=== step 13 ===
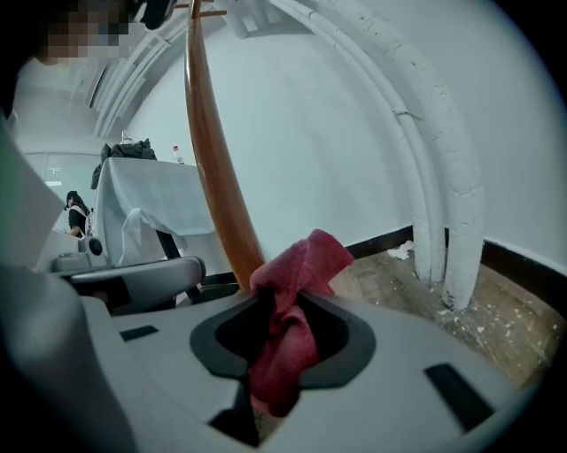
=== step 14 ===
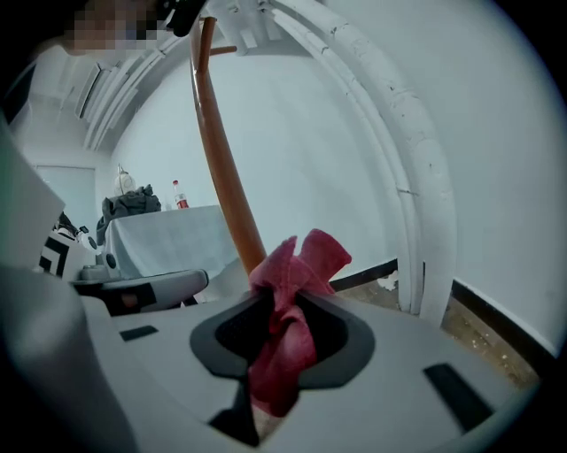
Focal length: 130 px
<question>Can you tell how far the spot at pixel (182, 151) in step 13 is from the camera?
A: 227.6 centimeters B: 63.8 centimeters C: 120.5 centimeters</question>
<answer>B: 63.8 centimeters</answer>
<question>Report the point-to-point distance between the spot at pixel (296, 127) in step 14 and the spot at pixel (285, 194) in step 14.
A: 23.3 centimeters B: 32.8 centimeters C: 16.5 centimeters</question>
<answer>B: 32.8 centimeters</answer>
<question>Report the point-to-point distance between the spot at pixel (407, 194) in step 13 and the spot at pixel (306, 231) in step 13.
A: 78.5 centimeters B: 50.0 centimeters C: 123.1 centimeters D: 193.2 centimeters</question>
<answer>B: 50.0 centimeters</answer>
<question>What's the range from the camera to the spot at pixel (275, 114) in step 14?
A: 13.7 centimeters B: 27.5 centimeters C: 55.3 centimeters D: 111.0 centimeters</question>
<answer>C: 55.3 centimeters</answer>
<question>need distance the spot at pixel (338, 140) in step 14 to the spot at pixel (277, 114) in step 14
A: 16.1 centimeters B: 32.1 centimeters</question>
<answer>B: 32.1 centimeters</answer>
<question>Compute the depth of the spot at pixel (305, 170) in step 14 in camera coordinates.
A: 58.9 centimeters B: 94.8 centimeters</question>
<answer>A: 58.9 centimeters</answer>
